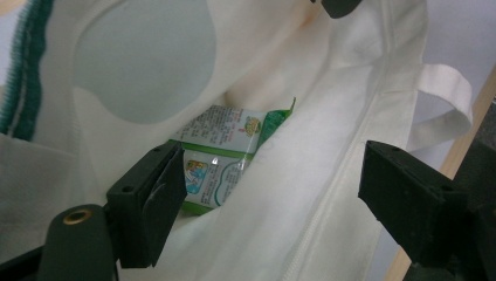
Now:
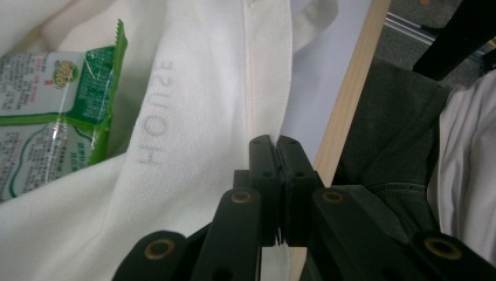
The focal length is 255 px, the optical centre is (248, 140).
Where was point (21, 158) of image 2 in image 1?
[221, 178]
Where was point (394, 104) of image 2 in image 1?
[482, 184]
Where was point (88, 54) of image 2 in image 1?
[267, 114]
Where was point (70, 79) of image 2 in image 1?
[256, 130]
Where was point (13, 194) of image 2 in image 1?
[217, 203]
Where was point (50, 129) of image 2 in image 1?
[241, 163]
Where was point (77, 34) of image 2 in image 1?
[250, 94]
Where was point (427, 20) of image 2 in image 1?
out of view
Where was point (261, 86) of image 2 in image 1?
hidden
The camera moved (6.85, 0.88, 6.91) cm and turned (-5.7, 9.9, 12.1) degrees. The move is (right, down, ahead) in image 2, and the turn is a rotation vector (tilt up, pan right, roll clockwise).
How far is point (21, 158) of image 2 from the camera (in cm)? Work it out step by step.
Match in image 1: (221, 178)
Lens distortion: small
With the camera's turn undone = (221, 178) rotated by (5.7, -9.9, -12.1) degrees = (182, 163)
Parallax in x = 182 − 21 = 161 px
Pixels from centre = 182 − 248 = -66 px
Depth = (focal length × move right − pixels from centre × move ahead) / parallax = (255 × 6.85 − (-66) × 6.91) / 161 = (1746.75 − (-456.06)) / 161 = 2202.81 / 161 = 13.7 cm
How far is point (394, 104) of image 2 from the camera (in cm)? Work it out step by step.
Match in image 1: (482, 184)
Lens distortion: small
With the camera's turn undone = (482, 184) rotated by (5.7, -9.9, -12.1) degrees = (412, 115)
Parallax in x = 412 − 394 = 18 px
Pixels from centre = 412 − 248 = 164 px
Depth = (focal length × move right − pixels from centre × move ahead) / parallax = (255 × 6.85 − 164 × 6.91) / 18 = (1746.75 − 1133.24) / 18 = 613.51 / 18 = 34.1 cm
